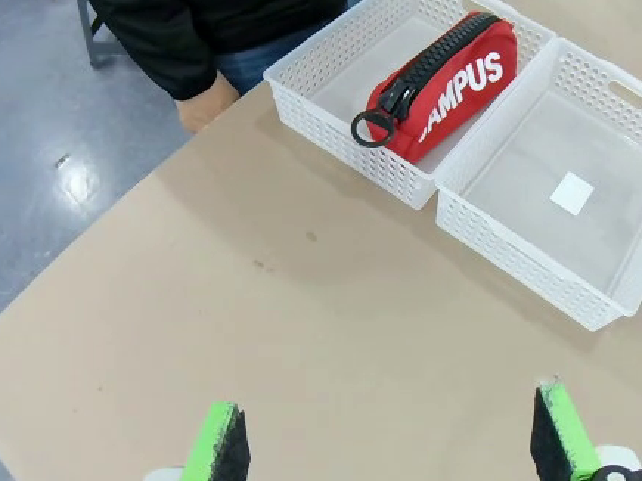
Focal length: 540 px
**Guess how far the surface at <312, 183> is from the lens.
[A] 28 centimeters [B] 55 centimeters [C] 224 centimeters [D] 111 centimeters**
[B] 55 centimeters

**Find the real distance, not the image one, between the surface at <461, 183> and the surface at <56, 195>.
[A] 153 centimeters [B] 100 centimeters [C] 65 centimeters**
[A] 153 centimeters

**Quick one: the surface at <56, 195> nearer the lens than the surface at <123, 279>?
[A] Yes [B] No**
[B] No

